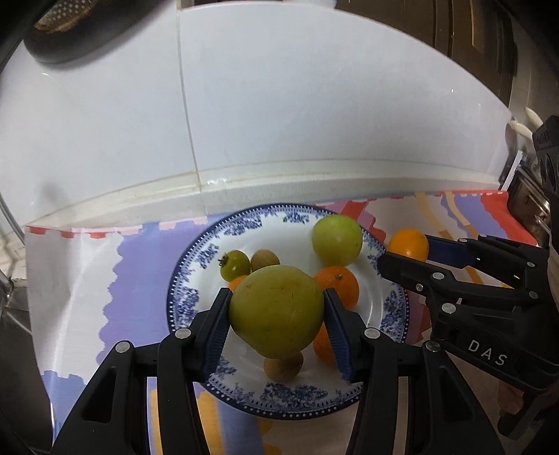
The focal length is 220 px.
[request] If you stretched a string from the spot at pixel (450, 184) straight to the spot at pixel (377, 249), how long would it be? Give it in centimetres.
[reply] 25.6 centimeters.
[request] The spot at pixel (310, 413) and the spot at pixel (450, 184): which is further from the camera?
[reply] The spot at pixel (450, 184).
[request] Depth-wise, the spot at pixel (249, 359) or the spot at pixel (354, 86): which comes first?
[reply] The spot at pixel (249, 359).
[request] distance camera the spot at pixel (366, 193)
Give it in centimetres.
[reply] 27.2 centimeters.
[request] Distance, the spot at pixel (366, 193) to the spot at pixel (299, 343)? Give it in centimetres.
[reply] 24.2 centimeters.
